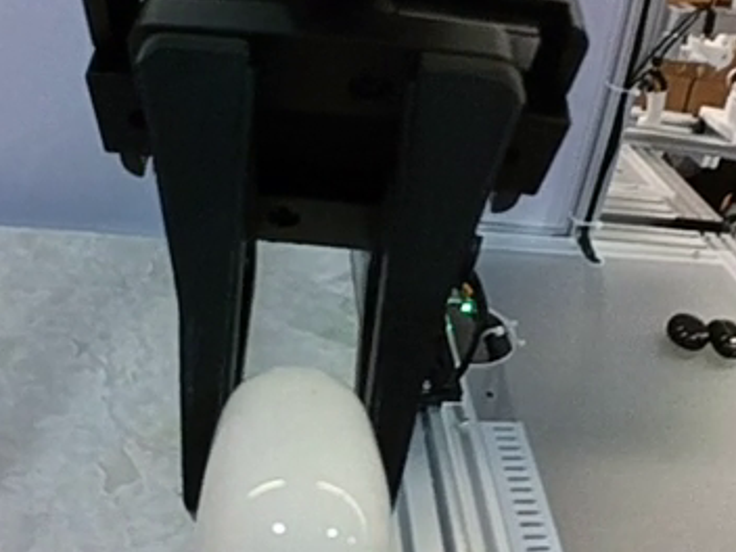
Which is further off, the spot at [674, 490] or the spot at [638, 191]?
a. the spot at [674, 490] b. the spot at [638, 191]
b.
Please report the distance between the lens and the spot at [176, 486].
a. 778 mm b. 1246 mm c. 486 mm
c.
Say how much deeper the spot at [684, 249] sits than the spot at [454, 57].
a. 544 mm b. 773 mm
b.
does the spot at [13, 366] sit closer to the lens than the spot at [417, 67] does
a. No b. Yes
a.
Measure the straight-line distance from the spot at [684, 249] to the spot at [638, 191].
a. 160 mm b. 98 mm
a.
distance the spot at [417, 67] and the spot at [454, 57]
Report lengths in millimeters. Roughly is fine.
7 mm
